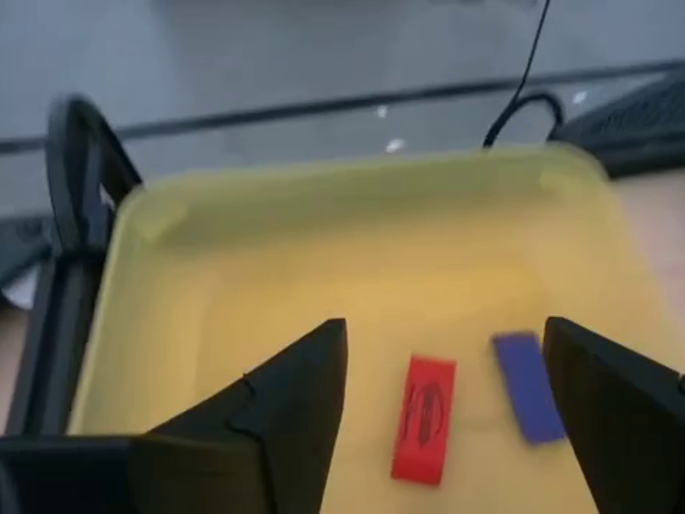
The distance separating the red eraser at pixel <427, 419> from the fingertips is 9.3 centimetres.
Lining up the fingers on the blue eraser at pixel <524, 386> means moving them 4.2 centimetres to the right and 6.5 centimetres down.
The blue eraser at pixel <524, 386> is at a depth of 20.2 centimetres.
